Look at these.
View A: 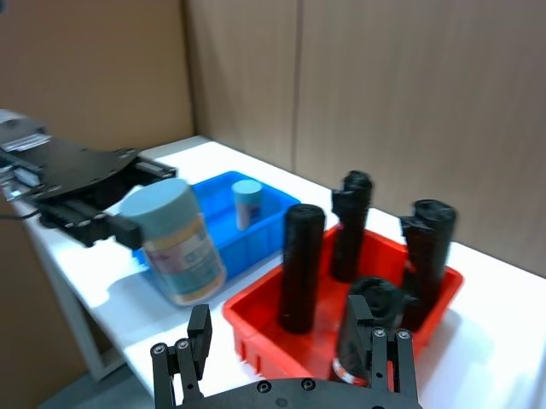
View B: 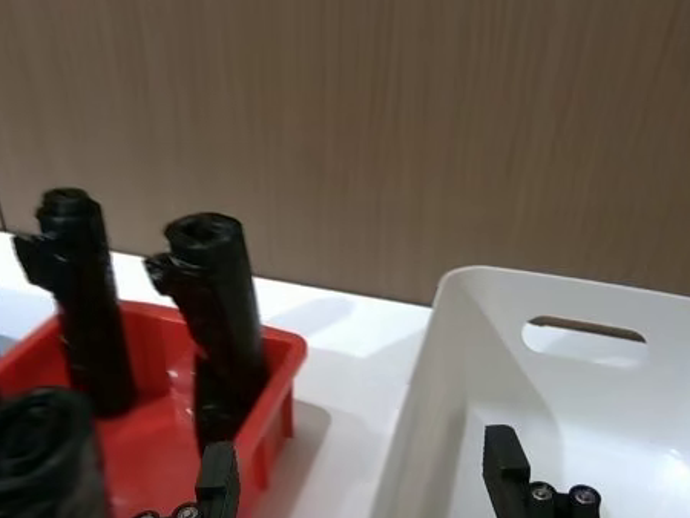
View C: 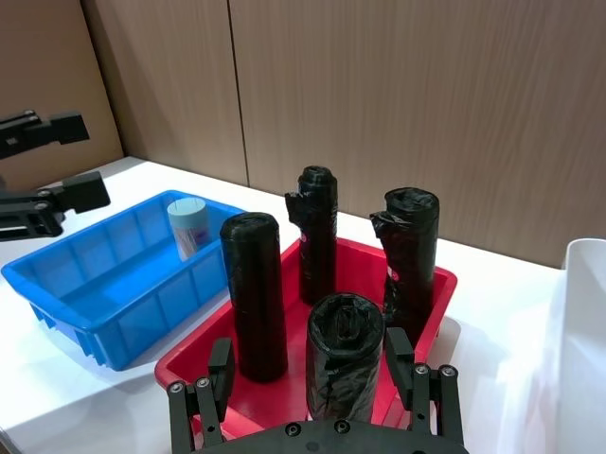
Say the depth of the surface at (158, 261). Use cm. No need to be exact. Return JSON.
{"answer_cm": 52}
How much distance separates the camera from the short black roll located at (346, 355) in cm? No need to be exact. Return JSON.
{"answer_cm": 18}
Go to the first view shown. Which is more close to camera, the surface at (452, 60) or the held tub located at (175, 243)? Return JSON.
{"answer": "held tub located at (175, 243)"}
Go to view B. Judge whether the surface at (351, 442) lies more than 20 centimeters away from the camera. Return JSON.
{"answer": true}
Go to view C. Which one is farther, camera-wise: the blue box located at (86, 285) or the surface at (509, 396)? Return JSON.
{"answer": "blue box located at (86, 285)"}
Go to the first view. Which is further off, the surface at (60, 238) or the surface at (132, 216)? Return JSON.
{"answer": "surface at (60, 238)"}
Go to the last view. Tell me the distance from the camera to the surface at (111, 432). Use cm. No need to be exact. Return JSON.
{"answer_cm": 32}
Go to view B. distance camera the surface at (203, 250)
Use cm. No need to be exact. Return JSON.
{"answer_cm": 32}
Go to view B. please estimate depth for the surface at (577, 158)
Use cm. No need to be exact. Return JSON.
{"answer_cm": 48}
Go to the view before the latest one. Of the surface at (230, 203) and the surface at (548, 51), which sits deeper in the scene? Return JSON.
{"answer": "surface at (230, 203)"}
